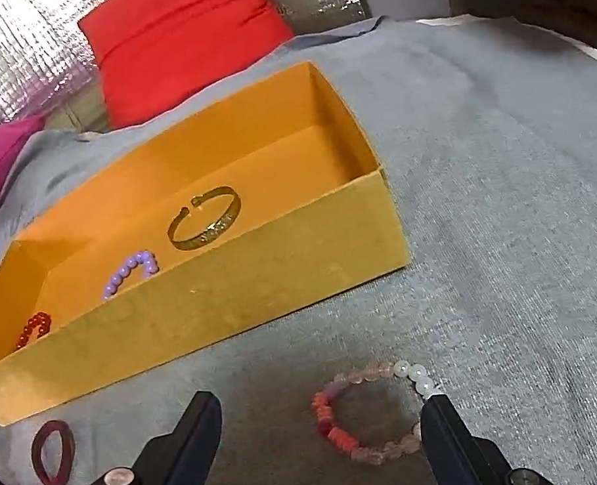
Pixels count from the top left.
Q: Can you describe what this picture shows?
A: A gripper is over a grey cloth near a beaded bracelet, with an open yellow-orange box holding more bracelets and a red cushion behind it.
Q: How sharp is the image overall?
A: Slightly soft and grainy
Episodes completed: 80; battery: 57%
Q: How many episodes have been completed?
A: 80 episodes have been completed.
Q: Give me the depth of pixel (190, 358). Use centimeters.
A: 22.2 centimetres
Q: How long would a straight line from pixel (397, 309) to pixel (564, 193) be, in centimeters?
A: 12.3 centimetres
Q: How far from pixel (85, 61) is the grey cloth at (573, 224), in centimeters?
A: 104.8 centimetres
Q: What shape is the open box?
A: The open box is a long rectangle.
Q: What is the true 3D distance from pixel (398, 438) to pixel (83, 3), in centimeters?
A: 104.0 centimetres
